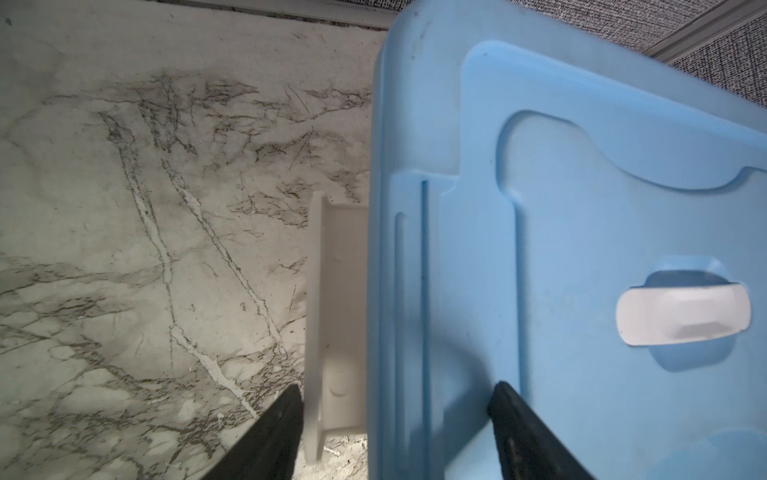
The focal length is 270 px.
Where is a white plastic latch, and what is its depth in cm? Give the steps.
Pixel: (683, 314)
Opposite edges: (682, 287), (684, 342)
Apparent size = √((684 - 682)² + (342 - 287)²) = 55 px
Real size ≈ 2.5 cm
Depth = focal length · real size / apparent size = 270 · 2.5 / 55 = 12.3 cm
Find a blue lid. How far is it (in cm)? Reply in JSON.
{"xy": [568, 179], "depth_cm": 11.3}
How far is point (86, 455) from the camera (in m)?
0.179
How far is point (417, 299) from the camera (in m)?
0.079
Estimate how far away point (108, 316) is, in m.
0.185
